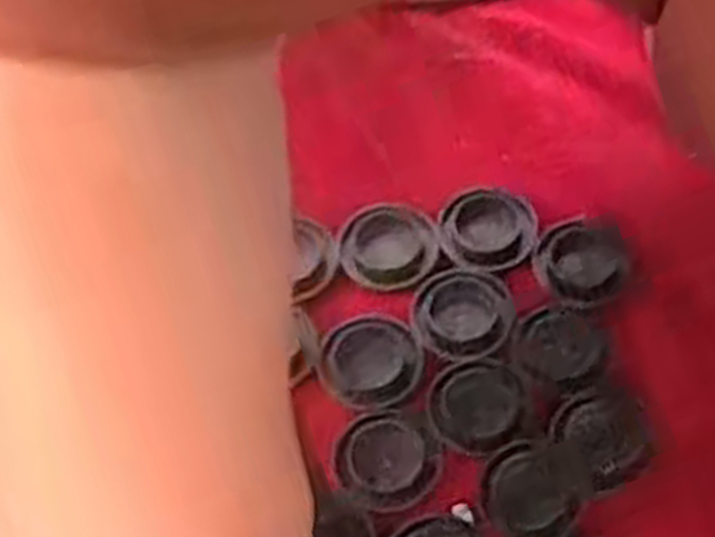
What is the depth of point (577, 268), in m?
0.39
